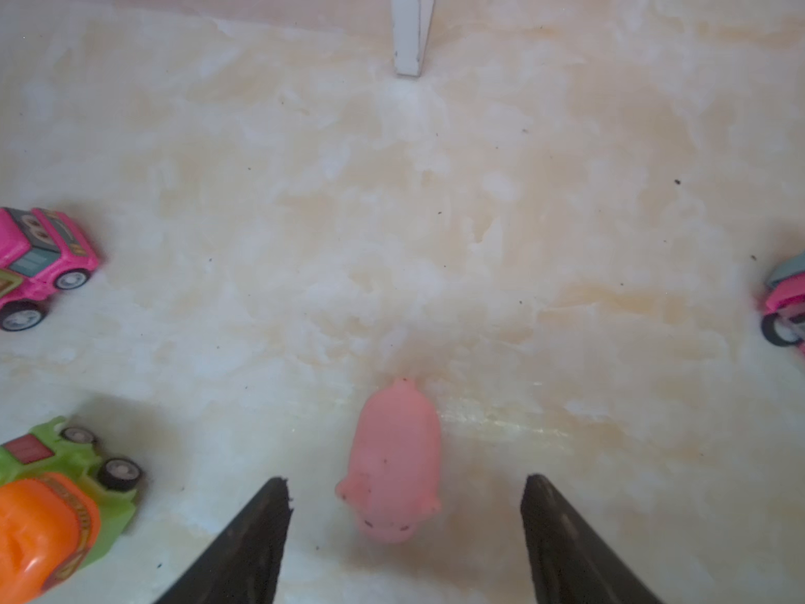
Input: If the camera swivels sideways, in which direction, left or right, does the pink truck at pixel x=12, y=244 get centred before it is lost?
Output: left
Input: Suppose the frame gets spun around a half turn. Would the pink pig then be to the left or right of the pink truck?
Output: left
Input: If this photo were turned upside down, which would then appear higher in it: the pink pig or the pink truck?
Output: the pink pig
